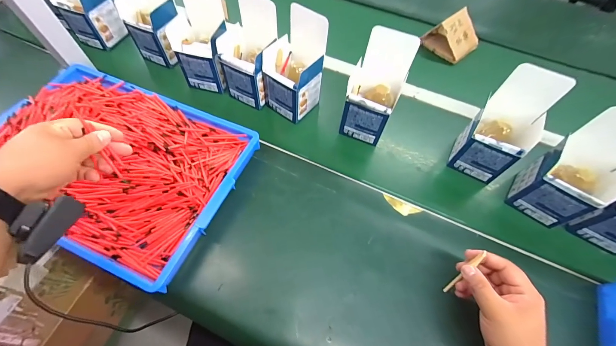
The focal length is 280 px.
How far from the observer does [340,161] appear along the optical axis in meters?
0.583

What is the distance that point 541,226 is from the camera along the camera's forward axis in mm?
467

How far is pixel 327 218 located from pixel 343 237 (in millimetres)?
41

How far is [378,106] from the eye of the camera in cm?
46.7

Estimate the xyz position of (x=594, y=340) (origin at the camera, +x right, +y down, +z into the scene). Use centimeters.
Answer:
(40.1, 23.5, 38.5)

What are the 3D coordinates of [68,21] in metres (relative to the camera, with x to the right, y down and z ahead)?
(-0.549, -0.348, 0.633)

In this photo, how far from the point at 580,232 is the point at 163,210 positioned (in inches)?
26.48

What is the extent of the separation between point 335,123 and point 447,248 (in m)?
0.312

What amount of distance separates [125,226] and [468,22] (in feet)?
2.732

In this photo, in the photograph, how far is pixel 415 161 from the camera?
53.2 centimetres

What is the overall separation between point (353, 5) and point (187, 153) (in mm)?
671

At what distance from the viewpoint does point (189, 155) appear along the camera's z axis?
47.9cm

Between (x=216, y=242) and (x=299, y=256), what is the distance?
140 millimetres

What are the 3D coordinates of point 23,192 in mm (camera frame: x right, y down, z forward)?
(-298, 21, 288)

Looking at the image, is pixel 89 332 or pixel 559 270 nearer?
pixel 559 270

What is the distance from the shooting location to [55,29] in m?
0.518

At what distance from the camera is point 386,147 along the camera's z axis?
0.548 m

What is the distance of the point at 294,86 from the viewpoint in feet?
1.626

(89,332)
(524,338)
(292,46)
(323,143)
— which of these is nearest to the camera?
(524,338)

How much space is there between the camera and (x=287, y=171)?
0.505 metres

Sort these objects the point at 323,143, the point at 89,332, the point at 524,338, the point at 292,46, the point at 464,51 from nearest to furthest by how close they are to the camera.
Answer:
the point at 524,338, the point at 292,46, the point at 323,143, the point at 464,51, the point at 89,332

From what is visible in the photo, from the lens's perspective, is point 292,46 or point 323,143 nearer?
point 292,46
